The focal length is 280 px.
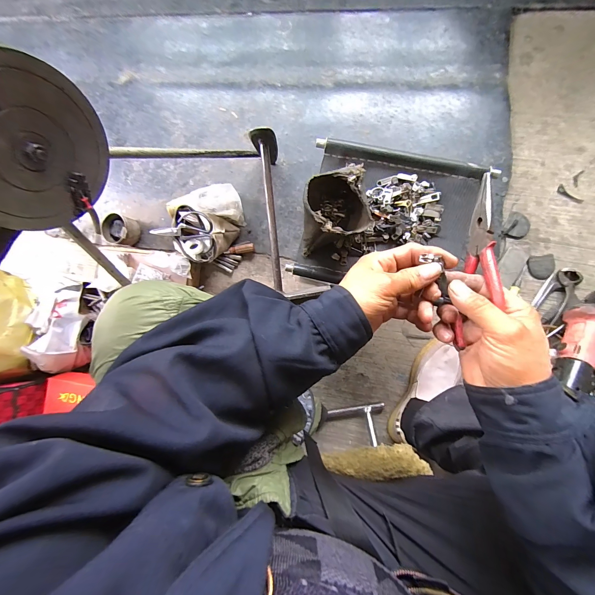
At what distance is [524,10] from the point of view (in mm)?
602

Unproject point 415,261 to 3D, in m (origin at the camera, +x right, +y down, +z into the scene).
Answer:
(0.123, -0.037, 0.290)

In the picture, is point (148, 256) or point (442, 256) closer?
point (442, 256)

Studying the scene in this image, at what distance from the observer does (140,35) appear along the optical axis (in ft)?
2.37

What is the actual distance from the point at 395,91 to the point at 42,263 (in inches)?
39.93

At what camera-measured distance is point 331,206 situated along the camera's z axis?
45.2 centimetres

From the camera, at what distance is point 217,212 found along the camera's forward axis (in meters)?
0.66

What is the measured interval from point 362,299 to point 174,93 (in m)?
0.80

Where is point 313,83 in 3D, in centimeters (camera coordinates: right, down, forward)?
(4.0, -52.3, 67.7)

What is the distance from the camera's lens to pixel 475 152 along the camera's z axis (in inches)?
25.15

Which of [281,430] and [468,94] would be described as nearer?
[281,430]

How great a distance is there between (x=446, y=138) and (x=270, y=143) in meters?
0.41

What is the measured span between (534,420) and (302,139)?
69.4 cm

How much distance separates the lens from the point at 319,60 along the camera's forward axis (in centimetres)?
66.5

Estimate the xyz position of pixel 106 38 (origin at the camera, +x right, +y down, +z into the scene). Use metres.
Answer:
(-0.504, -0.683, 0.731)

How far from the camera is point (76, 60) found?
728 millimetres

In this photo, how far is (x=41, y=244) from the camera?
743mm

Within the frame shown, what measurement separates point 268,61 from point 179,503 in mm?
874

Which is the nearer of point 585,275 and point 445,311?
point 445,311

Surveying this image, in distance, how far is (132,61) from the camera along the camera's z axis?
0.74 m

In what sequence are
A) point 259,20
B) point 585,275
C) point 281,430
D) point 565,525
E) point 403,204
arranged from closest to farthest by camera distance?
point 565,525
point 281,430
point 403,204
point 585,275
point 259,20

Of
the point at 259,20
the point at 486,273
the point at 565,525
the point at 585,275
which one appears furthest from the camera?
the point at 259,20

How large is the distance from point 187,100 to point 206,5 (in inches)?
9.13
